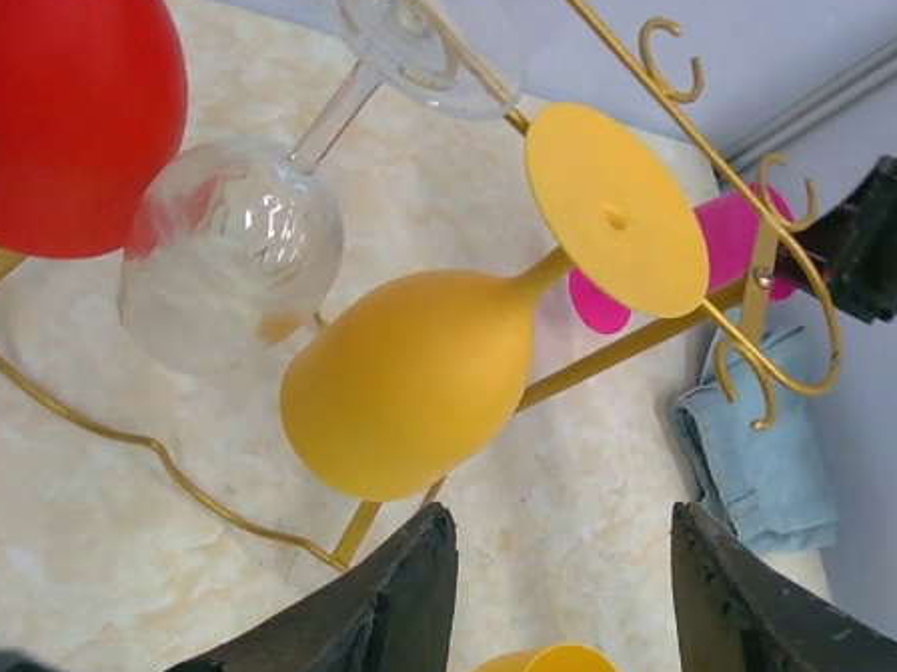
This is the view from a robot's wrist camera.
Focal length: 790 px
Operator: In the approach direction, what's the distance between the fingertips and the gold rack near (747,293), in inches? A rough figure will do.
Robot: 6
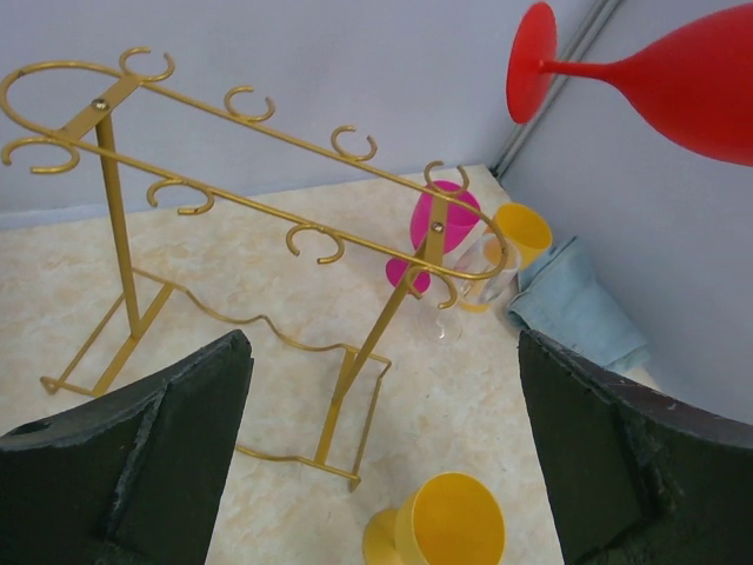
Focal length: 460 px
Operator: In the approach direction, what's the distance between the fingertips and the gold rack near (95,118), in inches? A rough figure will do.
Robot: 7
